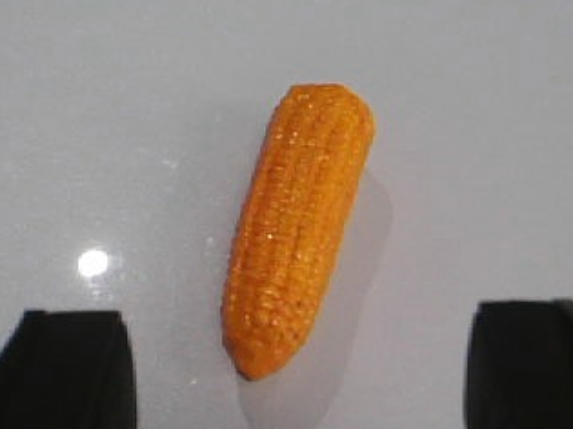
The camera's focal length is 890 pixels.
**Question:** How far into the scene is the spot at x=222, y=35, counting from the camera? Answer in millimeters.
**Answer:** 467

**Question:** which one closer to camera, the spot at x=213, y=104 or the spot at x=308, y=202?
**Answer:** spot at x=308, y=202

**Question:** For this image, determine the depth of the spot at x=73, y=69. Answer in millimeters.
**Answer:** 449

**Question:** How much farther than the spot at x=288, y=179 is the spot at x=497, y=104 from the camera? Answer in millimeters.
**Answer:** 77

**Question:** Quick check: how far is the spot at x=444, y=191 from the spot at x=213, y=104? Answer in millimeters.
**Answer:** 120

